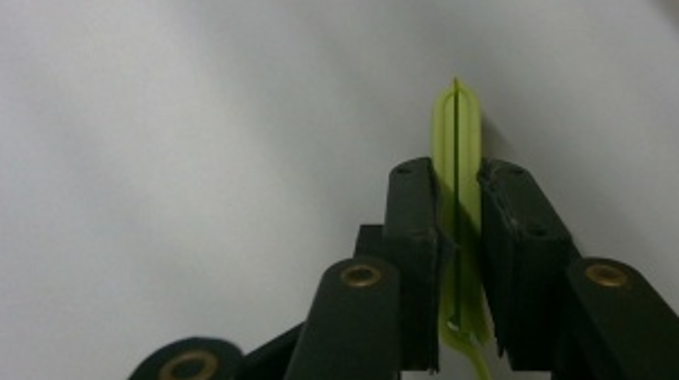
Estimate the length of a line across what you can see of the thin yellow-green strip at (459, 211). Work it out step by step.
True size ≈ 4.9 cm
Edges: (454, 82), (466, 356)
Size in the image = √((466 - 454)² + (356 - 82)²) = 274 px
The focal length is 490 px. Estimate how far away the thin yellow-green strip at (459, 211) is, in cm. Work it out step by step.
Distance = focal length · true size / size in the image = 490 · 4.9 / 274 = 8.8 cm
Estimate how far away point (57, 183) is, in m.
0.121
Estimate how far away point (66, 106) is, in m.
0.125
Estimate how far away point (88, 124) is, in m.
0.125
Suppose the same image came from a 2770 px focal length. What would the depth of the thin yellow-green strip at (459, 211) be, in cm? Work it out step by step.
Distance = focal length · true size / size in the image = 2770 · 4.9 / 274 = 49.5 cm
